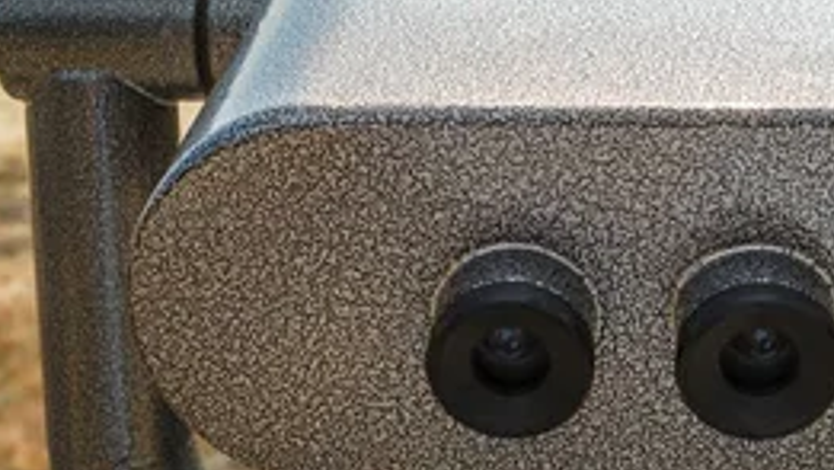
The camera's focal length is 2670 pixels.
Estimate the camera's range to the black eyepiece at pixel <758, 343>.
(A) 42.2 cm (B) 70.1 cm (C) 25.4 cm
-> (B) 70.1 cm
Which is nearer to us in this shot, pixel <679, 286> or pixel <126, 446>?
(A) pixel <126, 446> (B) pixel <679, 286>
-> (B) pixel <679, 286>
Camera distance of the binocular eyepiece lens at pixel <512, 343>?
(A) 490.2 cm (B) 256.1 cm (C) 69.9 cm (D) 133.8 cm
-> (C) 69.9 cm
